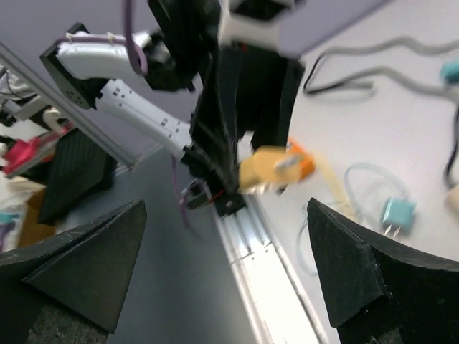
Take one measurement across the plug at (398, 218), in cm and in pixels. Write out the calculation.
Physical size ≈ 5.0 cm
Opposite edges: (381, 215), (413, 221)
Apparent size = √((413 − 381)² + (221 − 215)²) = 33 px
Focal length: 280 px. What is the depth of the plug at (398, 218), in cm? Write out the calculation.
Distance = focal length × physical size / apparent size = 280 × 5.0 / 33 = 42.4 cm
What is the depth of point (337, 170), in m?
0.565
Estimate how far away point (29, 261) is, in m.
0.068
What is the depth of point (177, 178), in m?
0.758
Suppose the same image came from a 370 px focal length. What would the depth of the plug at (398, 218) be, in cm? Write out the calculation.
Distance = focal length × physical size / apparent size = 370 × 5.0 / 33 = 56.1 cm
